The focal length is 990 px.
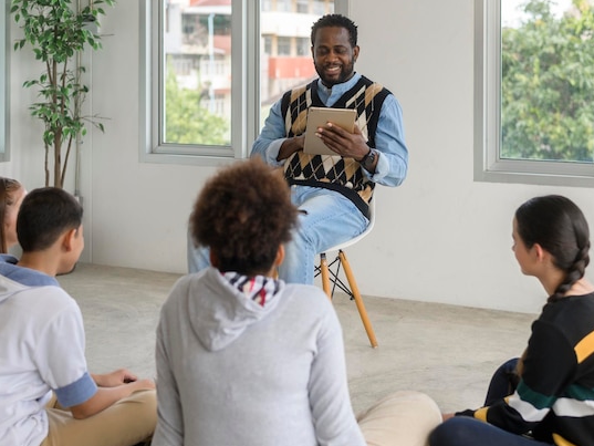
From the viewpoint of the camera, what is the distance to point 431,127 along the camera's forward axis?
4.87 meters

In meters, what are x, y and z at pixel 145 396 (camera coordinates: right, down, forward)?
(-0.38, 0.43, 2.45)

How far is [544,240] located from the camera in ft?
7.43

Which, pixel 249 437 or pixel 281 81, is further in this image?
pixel 281 81

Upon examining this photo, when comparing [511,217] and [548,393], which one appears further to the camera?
[511,217]

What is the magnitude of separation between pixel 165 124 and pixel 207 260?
2.46 m

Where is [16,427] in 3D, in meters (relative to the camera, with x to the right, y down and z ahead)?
(-0.62, 0.45, 2.18)

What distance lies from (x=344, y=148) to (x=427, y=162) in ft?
4.51

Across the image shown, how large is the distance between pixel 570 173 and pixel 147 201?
2388 mm

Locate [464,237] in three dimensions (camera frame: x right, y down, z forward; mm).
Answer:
(820, 71, 4859)

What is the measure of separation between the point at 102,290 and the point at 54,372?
3065 mm

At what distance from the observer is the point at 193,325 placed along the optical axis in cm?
183

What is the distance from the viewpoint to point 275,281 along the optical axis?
5.91 ft

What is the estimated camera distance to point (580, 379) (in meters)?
2.18

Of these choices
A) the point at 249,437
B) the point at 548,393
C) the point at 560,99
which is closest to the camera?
the point at 249,437

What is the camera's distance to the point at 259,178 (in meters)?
1.81

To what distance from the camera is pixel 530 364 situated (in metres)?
2.20

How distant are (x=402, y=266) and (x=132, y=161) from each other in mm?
1736

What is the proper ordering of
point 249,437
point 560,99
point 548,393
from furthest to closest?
point 560,99 > point 548,393 > point 249,437

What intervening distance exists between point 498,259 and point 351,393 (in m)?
1.53

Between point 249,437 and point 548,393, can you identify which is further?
point 548,393

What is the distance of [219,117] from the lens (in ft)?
18.3

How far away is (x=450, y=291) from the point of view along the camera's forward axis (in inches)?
194
